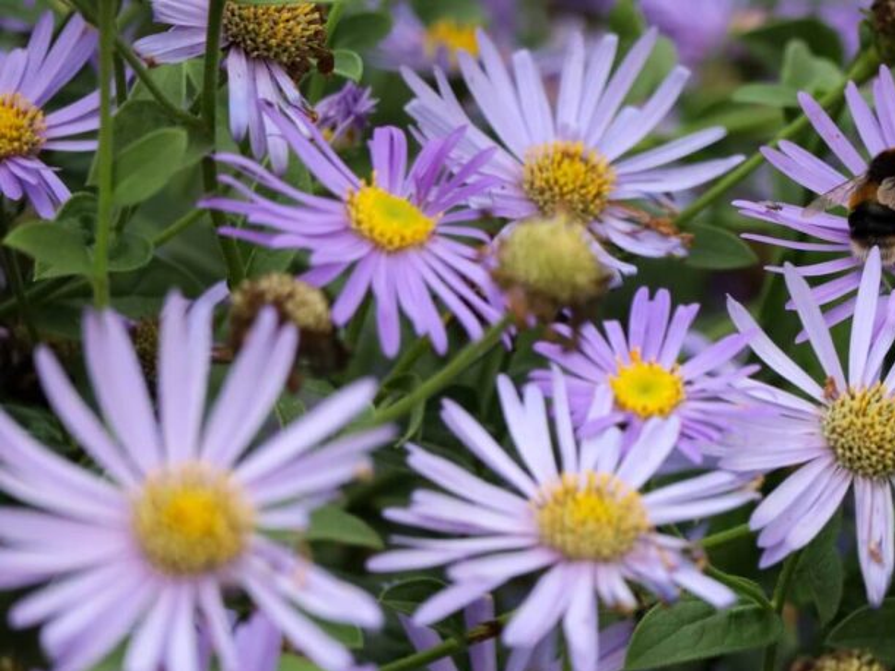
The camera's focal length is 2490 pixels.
(1) In this picture, how far from the camera is the purple aster flower @ 555,520?
Solution: 30.4 centimeters
(2) What is the true 3D distance from the purple aster flower @ 555,520 to the green leaf @ 697,633?
Solution: 3.4 centimeters
(3) Find the depth of the bumblebee.
Solution: 35.7 centimeters
(4) Can I get the width of the green leaf @ 697,633?
Solution: 0.8 centimeters
